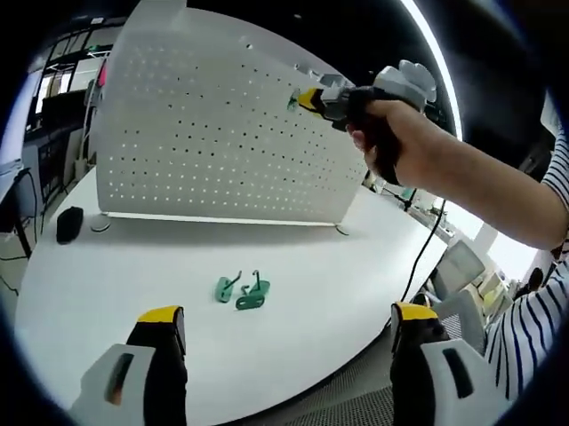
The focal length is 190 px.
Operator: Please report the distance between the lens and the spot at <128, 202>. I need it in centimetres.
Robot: ~28.0 cm
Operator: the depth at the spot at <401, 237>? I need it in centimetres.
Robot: ~85.1 cm
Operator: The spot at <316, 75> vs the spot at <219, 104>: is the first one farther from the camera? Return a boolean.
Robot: True
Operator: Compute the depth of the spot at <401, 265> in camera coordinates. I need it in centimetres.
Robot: ~56.1 cm
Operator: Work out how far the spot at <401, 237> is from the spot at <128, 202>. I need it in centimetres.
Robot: ~109.0 cm
